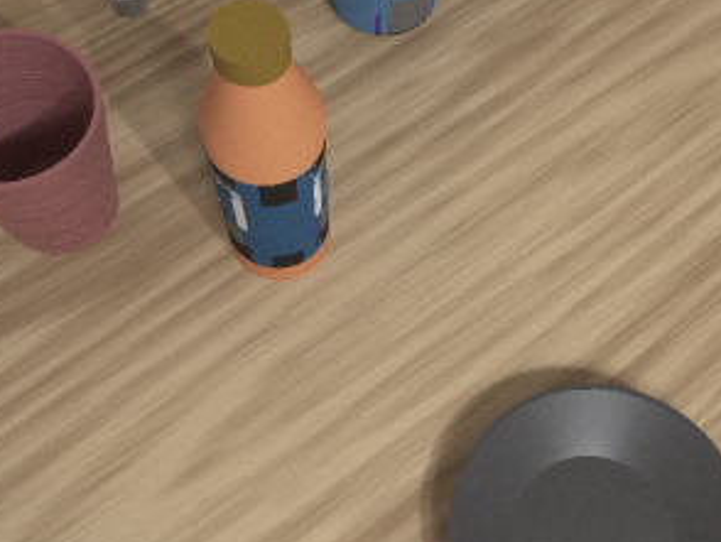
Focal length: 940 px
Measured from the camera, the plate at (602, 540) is 43.6 centimetres away.
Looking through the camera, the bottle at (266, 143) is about 38.4 centimetres away.
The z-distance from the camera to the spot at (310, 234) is 46.3 centimetres.
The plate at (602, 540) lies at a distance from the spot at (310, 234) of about 20.5 centimetres.
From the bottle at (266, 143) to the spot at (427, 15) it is 21.7 centimetres.
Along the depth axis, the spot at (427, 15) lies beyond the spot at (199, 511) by 11.4 centimetres.
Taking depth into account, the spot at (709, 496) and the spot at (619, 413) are 5.9 centimetres apart.
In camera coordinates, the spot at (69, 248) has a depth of 49.6 centimetres.
